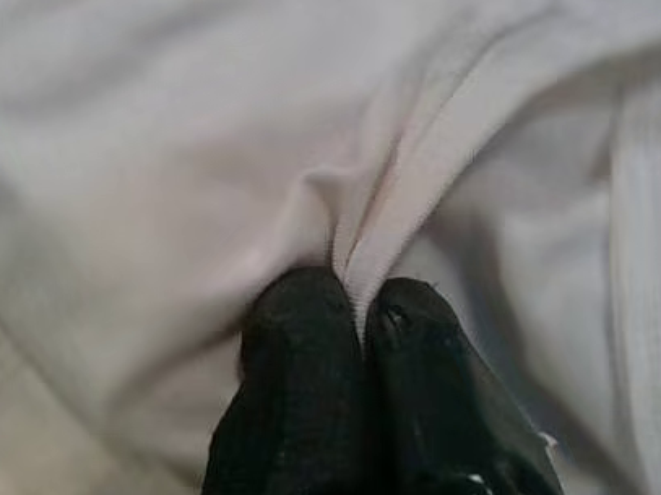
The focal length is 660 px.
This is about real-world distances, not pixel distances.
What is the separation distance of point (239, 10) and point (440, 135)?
1.96 inches

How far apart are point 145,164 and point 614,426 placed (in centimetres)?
7.8

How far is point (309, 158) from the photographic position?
0.348 feet

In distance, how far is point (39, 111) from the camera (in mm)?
110

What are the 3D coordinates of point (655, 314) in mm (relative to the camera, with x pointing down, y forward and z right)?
(10, 97, 47)

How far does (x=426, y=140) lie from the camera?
0.104 metres

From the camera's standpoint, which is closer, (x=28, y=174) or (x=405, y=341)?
(x=405, y=341)

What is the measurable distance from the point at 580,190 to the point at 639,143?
0.015 m

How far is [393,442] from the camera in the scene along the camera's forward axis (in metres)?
0.065

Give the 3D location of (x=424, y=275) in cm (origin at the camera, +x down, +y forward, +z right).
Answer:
(0.4, 10.0, 1.4)

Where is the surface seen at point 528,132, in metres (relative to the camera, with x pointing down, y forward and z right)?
(-0.019, 0.111, 0.033)

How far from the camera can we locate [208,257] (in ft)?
0.310

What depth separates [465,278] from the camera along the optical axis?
0.346 ft

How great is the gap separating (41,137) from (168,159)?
0.023 metres

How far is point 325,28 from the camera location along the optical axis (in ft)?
0.400

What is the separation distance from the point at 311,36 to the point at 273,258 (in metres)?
0.048

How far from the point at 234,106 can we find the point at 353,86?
20 mm

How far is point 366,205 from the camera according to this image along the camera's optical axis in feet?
0.331

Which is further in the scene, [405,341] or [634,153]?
[634,153]

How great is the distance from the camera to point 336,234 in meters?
0.099
